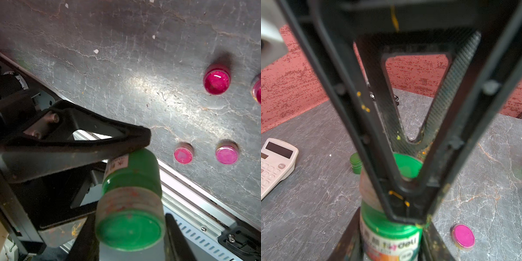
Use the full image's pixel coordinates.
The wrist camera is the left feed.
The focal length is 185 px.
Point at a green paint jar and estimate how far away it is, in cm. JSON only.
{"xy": [130, 168], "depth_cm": 9.6}
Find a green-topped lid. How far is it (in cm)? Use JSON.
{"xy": [130, 229], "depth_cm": 8.2}
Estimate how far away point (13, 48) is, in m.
0.381
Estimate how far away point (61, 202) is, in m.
0.130
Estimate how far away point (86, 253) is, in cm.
7.1
